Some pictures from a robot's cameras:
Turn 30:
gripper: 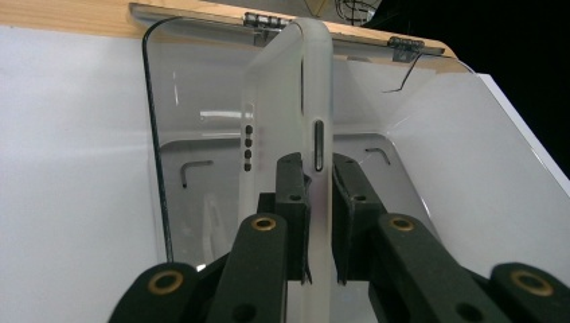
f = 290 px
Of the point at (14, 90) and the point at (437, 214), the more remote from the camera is the point at (437, 214).
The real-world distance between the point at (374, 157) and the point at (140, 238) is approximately 8.1 inches.
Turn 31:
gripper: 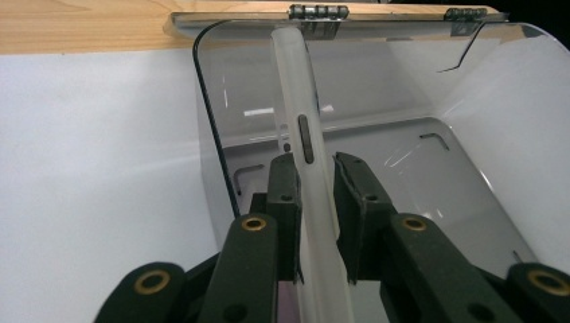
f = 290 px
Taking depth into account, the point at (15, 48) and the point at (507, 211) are 16.2 inches apart.
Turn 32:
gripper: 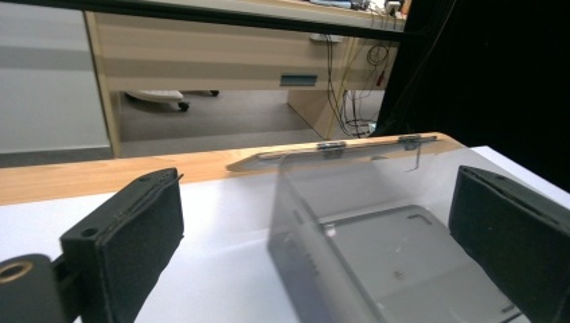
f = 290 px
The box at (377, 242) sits 12.4 inches from the camera.
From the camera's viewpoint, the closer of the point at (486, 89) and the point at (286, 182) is the point at (286, 182).
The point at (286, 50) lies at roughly 54.7 inches from the camera.
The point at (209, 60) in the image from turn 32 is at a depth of 50.5 inches.
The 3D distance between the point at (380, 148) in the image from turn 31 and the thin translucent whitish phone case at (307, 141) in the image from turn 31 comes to 6.0 inches.
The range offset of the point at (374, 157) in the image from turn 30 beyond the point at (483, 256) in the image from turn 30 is 2.1 inches.
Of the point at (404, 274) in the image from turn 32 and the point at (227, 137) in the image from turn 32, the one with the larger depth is the point at (227, 137) in the image from turn 32.
